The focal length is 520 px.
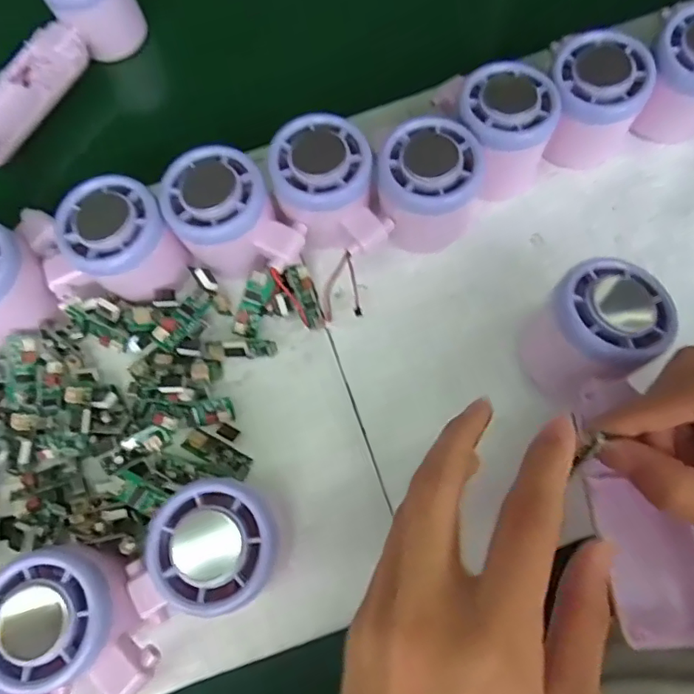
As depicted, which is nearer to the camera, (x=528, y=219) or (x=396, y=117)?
(x=528, y=219)

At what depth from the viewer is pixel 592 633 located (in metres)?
0.182

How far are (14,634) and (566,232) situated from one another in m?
0.348

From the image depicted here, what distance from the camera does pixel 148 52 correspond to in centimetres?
42.0

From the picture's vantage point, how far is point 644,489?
208 millimetres

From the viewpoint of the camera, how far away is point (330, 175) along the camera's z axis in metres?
0.278

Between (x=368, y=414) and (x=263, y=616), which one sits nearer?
(x=263, y=616)

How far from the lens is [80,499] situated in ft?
0.899

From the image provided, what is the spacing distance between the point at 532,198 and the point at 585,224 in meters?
0.036

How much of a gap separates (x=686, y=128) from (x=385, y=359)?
9.22 inches

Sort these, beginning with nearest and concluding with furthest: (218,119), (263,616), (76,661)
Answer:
(76,661) → (263,616) → (218,119)

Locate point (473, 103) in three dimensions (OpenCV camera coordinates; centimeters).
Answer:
(6.9, -13.3, 28.8)

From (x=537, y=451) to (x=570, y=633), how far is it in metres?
0.063

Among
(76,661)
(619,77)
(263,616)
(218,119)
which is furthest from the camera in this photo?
(218,119)

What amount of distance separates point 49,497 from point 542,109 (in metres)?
0.336

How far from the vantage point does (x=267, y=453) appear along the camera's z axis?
28.9 centimetres

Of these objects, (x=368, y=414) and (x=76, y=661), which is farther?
(x=368, y=414)

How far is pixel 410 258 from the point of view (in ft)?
1.050

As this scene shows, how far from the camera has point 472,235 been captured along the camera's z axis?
0.319 m

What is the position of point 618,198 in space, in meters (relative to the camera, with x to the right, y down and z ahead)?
(0.168, -0.092, 0.325)

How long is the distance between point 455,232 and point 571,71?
0.107 metres

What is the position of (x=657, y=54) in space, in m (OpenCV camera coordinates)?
(0.173, -0.163, 0.292)

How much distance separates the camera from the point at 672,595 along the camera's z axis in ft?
0.743
